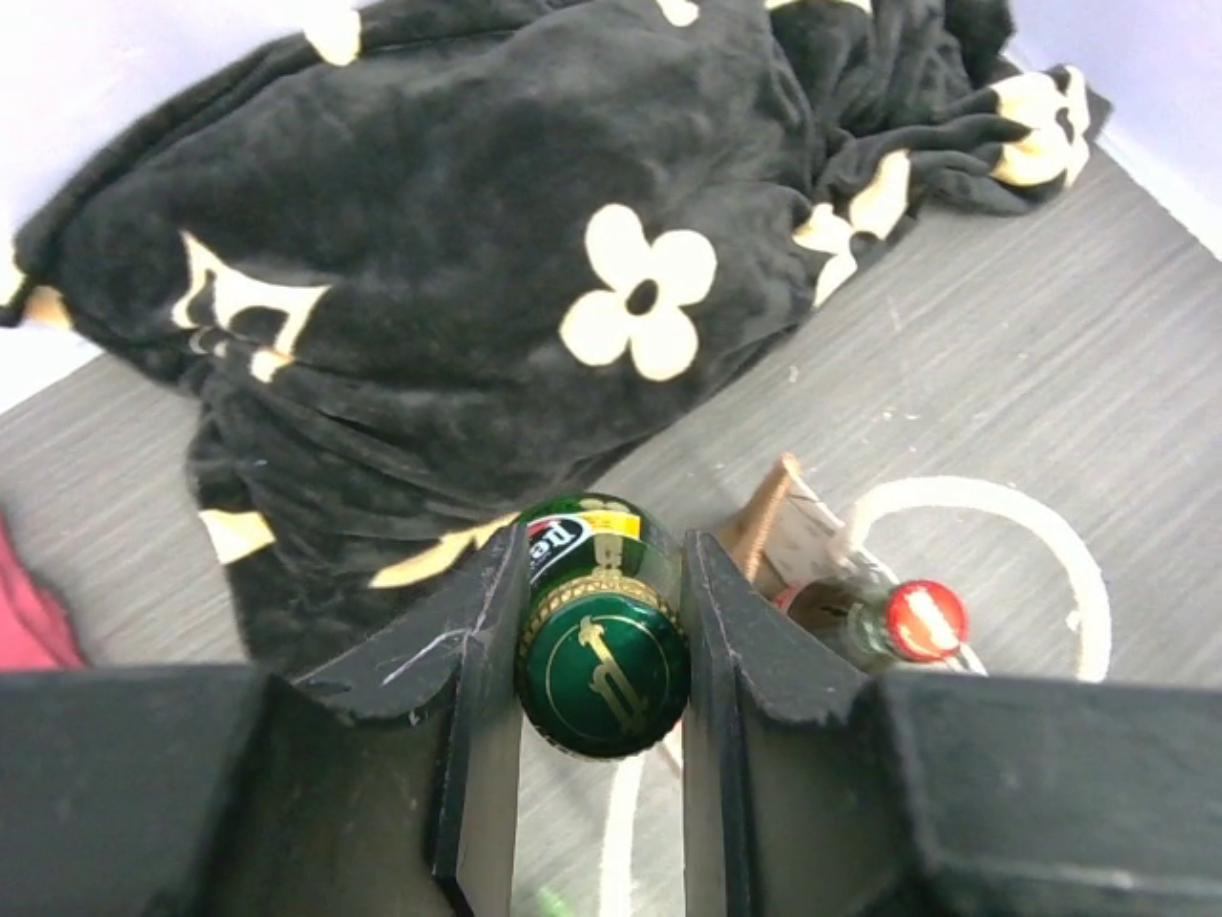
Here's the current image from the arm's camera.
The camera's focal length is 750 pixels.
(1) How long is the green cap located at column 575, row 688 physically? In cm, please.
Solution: 2.7 cm
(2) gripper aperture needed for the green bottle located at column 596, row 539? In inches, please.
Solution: 0.8 in
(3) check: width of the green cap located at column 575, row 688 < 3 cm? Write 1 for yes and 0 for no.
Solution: 1
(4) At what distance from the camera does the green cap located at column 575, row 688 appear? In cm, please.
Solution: 7.4 cm
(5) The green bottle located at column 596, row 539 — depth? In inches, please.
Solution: 5.3 in
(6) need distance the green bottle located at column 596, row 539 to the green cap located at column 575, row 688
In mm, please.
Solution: 61 mm
